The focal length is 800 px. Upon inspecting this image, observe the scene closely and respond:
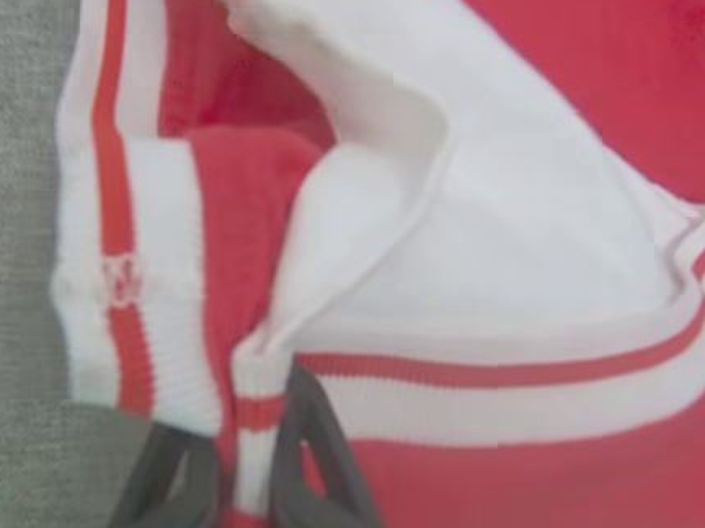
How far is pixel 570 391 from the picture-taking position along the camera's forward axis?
125 millimetres

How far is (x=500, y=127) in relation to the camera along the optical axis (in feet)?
0.39

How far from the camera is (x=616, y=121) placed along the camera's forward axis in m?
0.20

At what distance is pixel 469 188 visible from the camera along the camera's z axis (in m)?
0.12

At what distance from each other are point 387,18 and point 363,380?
5.1 cm

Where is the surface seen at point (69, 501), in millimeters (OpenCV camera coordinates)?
(-50, 41, 133)

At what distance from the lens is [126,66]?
152 mm

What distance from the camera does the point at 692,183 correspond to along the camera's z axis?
20.6 centimetres

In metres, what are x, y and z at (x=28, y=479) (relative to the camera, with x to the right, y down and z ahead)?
(-0.056, 0.037, 0.132)

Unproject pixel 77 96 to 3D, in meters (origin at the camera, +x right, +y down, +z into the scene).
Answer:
(-0.053, -0.032, 0.152)

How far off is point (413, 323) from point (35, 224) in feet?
0.25

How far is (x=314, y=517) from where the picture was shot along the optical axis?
7.9 cm

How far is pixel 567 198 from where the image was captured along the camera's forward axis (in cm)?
12.3

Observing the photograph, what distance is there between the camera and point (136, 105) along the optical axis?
15.0 centimetres
